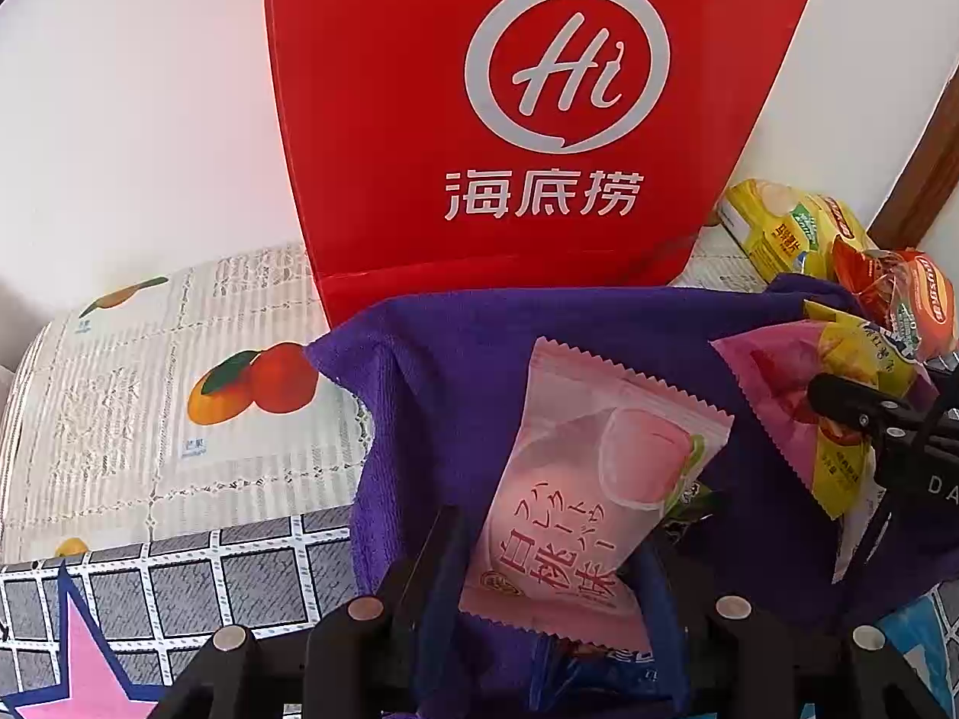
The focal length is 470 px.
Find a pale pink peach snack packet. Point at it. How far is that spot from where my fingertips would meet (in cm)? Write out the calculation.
Where the fingertips would meet: pixel (545, 522), depth ≈ 13.1 cm
Pale pink peach snack packet: pixel (608, 447), depth ≈ 10.8 cm
Forward = object depth - fingertip depth = 10.8 - 13.1 = -2.3 cm
Right of the fingertips ≈ 1.5 cm
Down from the fingertips ≈ -2.4 cm
Distance = √(forward² + right² + down²) = √((-2.3)² + 1.5² + (-2.4)²) = 3.6 cm
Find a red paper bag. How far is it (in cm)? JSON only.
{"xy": [523, 72], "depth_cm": 14.6}
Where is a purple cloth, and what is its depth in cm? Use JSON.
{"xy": [434, 367], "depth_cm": 22.7}
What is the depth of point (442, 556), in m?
0.089
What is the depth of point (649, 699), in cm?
14.7
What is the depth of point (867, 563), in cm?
21.6
